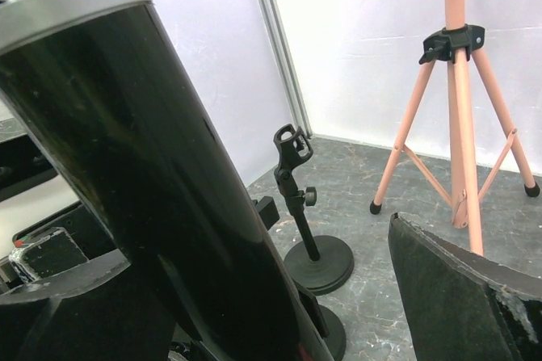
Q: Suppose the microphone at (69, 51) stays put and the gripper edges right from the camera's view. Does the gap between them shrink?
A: no
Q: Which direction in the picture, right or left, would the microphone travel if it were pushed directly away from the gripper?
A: left
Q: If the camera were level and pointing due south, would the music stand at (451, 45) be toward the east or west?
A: west
